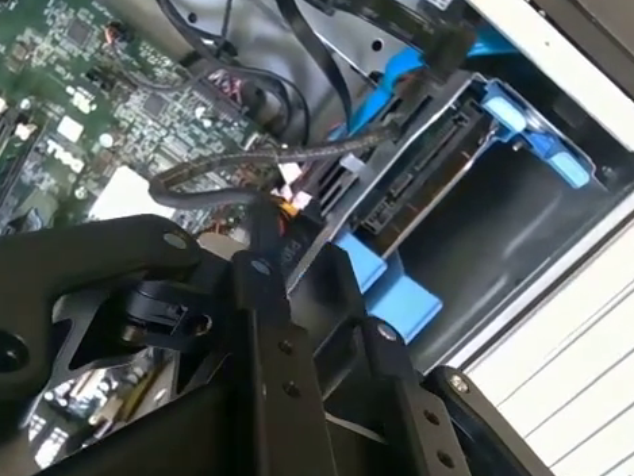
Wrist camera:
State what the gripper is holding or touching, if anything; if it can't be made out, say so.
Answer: can't tell; the fingertips may be near a black cable
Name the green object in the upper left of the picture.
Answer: a circuit board
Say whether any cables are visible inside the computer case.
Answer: yes
Which one is more in the foreground, pixel <350, 70> or the point @ <422, 181>?
Answer: The point @ <422, 181>
What's the distance to pixel <538, 231> from the camera position? Roughly is fine.
Answer: Roughly 23 centimetres
